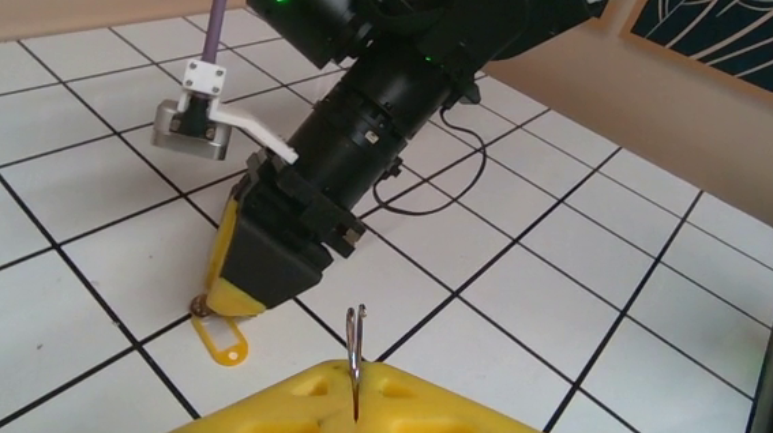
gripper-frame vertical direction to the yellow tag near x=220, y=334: down
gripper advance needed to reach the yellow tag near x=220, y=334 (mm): 189
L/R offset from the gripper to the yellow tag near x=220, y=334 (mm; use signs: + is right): -79
